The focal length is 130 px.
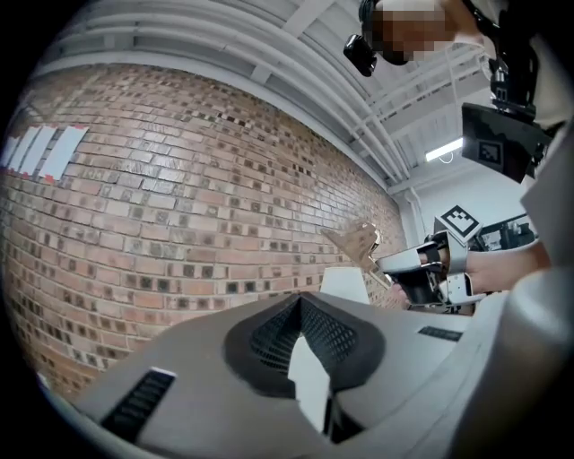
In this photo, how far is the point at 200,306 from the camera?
0.389 metres

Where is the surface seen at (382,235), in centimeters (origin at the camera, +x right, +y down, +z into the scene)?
(108.2, 11.6, 145.4)

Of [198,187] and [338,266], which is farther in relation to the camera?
[338,266]

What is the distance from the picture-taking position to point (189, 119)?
1.585ft

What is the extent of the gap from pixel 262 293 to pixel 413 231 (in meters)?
3.053

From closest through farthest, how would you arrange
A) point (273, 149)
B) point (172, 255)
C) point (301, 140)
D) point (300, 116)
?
point (172, 255)
point (273, 149)
point (301, 140)
point (300, 116)

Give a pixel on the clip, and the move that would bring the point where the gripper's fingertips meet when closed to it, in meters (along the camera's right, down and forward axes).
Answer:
(364, 239), offset (0.107, -0.031, 0.091)

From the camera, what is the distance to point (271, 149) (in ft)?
2.492

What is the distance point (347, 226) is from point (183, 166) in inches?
43.36

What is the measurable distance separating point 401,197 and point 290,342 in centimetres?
330.3

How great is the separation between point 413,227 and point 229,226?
3.182 metres

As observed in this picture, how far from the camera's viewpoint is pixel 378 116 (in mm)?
1087

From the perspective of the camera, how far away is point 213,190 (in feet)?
1.698

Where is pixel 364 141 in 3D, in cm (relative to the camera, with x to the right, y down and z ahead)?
(98.2, -116.0, 154.2)

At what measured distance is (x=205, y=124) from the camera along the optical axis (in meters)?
0.534

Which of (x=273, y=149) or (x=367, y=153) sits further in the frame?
(x=367, y=153)

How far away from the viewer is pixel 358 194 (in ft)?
4.286

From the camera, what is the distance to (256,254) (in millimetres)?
569
